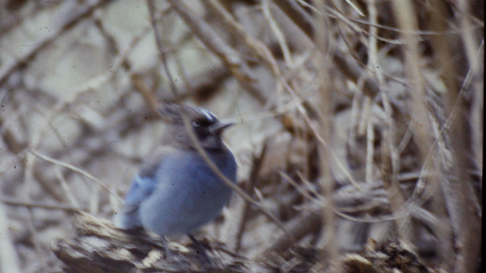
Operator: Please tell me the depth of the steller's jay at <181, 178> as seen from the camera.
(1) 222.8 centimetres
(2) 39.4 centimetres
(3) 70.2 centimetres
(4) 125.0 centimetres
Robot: (3) 70.2 centimetres
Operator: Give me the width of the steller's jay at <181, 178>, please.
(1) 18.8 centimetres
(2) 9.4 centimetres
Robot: (2) 9.4 centimetres
